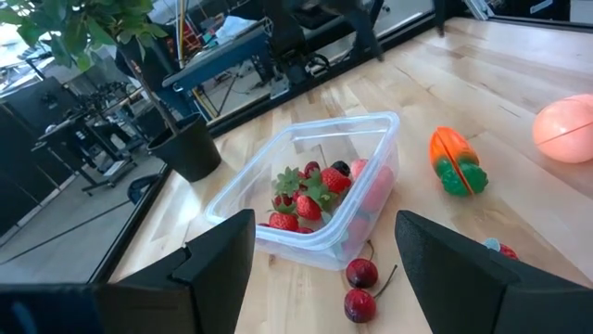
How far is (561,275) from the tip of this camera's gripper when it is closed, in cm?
17.2

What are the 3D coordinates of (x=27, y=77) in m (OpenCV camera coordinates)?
(-2.999, -1.014, 3.278)

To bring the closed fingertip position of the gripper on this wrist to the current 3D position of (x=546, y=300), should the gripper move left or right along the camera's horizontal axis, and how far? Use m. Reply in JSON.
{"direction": "right", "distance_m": 0.031}

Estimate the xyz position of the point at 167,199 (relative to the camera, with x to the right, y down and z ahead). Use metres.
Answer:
(-0.248, 0.057, 0.563)

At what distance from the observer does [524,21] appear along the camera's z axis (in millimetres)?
478

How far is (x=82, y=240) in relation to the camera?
8.906 ft

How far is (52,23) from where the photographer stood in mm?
386

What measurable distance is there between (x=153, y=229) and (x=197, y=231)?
0.11 meters

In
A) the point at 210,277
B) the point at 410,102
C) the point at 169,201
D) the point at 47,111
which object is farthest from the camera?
the point at 47,111

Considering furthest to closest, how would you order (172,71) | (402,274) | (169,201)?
1. (172,71)
2. (169,201)
3. (402,274)

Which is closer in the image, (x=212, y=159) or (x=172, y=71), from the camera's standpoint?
(x=212, y=159)

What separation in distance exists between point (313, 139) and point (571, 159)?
0.795ft

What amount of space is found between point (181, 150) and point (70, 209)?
4.07 metres

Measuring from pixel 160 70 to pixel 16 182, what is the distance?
3653 millimetres

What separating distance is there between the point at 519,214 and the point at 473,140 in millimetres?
110

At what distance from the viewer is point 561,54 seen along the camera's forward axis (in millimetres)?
362

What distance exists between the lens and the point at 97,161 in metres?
3.72

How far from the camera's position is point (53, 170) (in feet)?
12.04

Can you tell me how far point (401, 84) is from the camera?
501 mm

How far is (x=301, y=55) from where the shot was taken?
2.256 ft

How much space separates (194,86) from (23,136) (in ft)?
12.25

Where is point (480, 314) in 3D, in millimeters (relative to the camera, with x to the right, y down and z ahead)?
(39, 31, 64)

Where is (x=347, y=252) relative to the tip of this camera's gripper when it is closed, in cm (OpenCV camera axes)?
(3.1, 5.0, 14.0)

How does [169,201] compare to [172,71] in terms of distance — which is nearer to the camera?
[169,201]

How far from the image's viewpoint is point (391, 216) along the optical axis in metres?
0.28

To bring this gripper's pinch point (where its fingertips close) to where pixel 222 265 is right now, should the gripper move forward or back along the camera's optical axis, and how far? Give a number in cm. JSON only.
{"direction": "back", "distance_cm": 3.7}

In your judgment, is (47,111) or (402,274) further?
(47,111)
